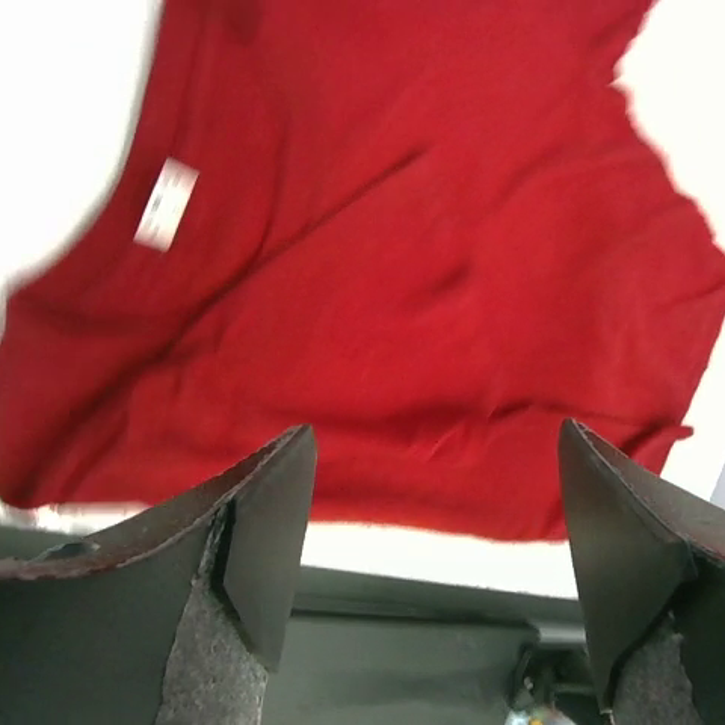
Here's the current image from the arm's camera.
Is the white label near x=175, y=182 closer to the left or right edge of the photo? left
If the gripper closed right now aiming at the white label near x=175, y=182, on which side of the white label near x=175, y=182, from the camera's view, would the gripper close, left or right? right
